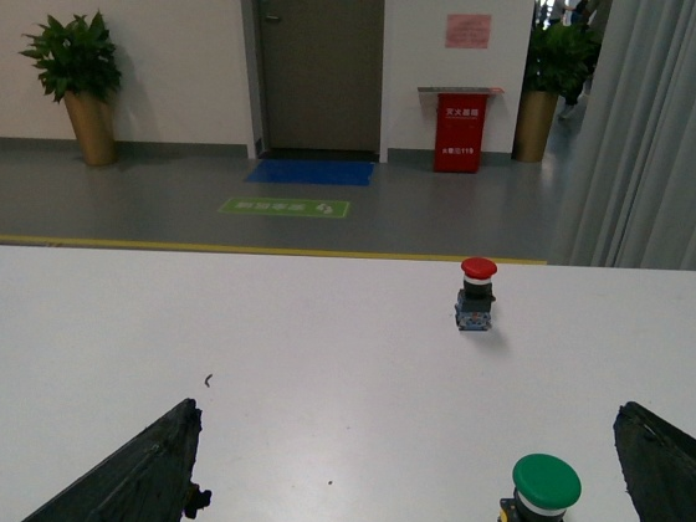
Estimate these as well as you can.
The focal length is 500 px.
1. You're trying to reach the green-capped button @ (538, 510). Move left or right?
right
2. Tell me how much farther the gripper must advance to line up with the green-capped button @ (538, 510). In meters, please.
0.102
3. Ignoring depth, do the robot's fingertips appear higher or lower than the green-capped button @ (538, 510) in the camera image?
higher
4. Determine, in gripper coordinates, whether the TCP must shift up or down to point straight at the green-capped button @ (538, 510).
down
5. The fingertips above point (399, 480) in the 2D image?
yes
